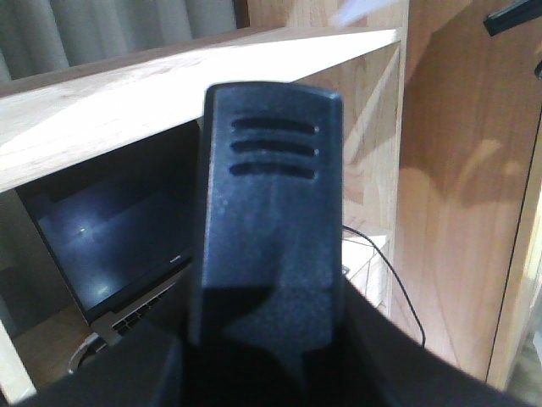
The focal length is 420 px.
1. camera to the spot at [315, 82] distance pls
Report lengths in inches. A rough figure will do. Just the number.
29
2. What's the depth to the spot at [34, 131]? Report lengths in inches. A rough figure will do. Just the number.
12
3. Is the spot at [290, 138] at a shallower depth than the spot at [182, 104]? Yes or no?
Yes
4. I'd like to know the distance between the stapler seen at [267, 213] and the spot at [422, 227]. Report lengths in inches. A rough figure will do. Just the number.
33
5. whats closer to the camera the stapler seen at [267, 213] or the spot at [422, 227]
stapler seen at [267, 213]
6. distance from camera to the spot at [501, 75]? Report lengths in inches. A rough figure will do. Just the number.
25
7. Check whether the distance from the camera to the spot at [394, 385] exceeds 2 inches. Yes or no?
Yes
